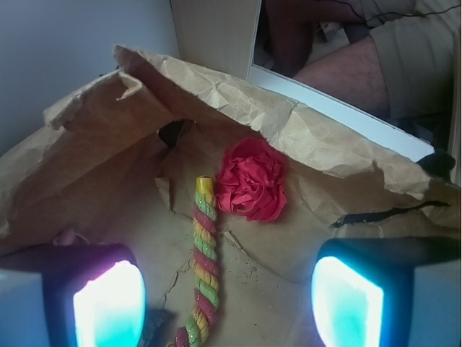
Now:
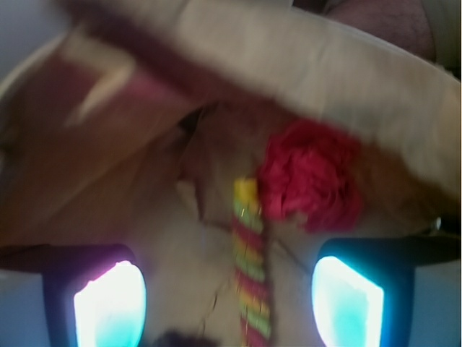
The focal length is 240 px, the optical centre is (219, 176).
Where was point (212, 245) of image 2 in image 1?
[178, 232]
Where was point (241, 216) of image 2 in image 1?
[199, 204]
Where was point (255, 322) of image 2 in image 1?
[206, 292]
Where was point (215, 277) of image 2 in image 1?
[178, 258]
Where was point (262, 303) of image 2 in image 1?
[212, 278]
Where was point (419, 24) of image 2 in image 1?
[374, 81]
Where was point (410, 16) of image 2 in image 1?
[366, 75]
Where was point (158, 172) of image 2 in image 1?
[142, 173]
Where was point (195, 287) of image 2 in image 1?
[162, 265]
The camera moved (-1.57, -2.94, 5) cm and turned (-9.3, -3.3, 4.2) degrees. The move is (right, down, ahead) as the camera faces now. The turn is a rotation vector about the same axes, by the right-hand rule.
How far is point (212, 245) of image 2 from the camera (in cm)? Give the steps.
Same point in image 1: (178, 232)
Lens distortion: small
Corrected for the turn = (178, 232) rotated by (9.3, 3.3, -4.2) degrees = (196, 194)
Disparity in y = 194 - 245 = -51 px
Pixels from centre = 194 - 176 = 18 px
Depth = (focal length * move down - pixels from centre * move ahead) / disparity = (240 * (-2.94) - 18 * 5) / (-51) = (-705.6 - 90) / (-51) = -795.6 / (-51) = 15.6 cm
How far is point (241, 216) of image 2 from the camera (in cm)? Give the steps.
Same point in image 1: (199, 204)
Lens distortion: small
Corrected for the turn = (199, 204) rotated by (9.3, 3.3, -4.2) degrees = (214, 166)
Disparity in y = 166 - 216 = -50 px
Pixels from centre = 166 - 176 = -10 px
Depth = (focal length * move down - pixels from centre * move ahead) / disparity = (240 * (-2.94) - (-10) * 5) / (-50) = (-705.6 - (-50)) / (-50) = -655.6 / (-50) = 13.1 cm
